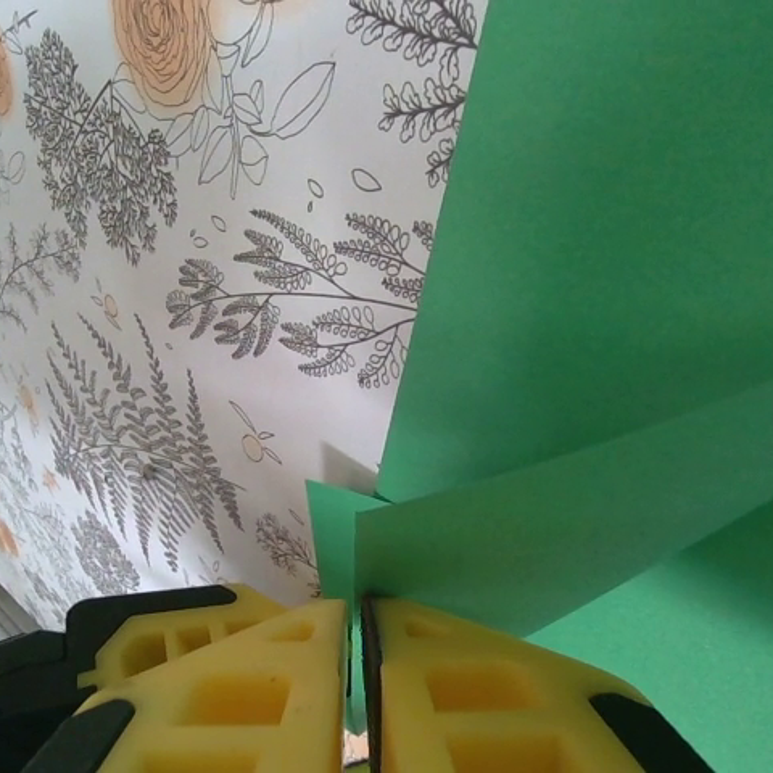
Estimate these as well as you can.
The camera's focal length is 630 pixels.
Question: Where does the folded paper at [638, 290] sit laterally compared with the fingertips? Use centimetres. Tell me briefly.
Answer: Something like 3.8cm to the right.

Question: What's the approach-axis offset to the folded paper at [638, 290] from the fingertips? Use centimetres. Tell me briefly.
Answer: Close to 1.3cm.

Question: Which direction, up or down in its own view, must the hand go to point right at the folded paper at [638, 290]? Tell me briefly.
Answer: Up, in the image.

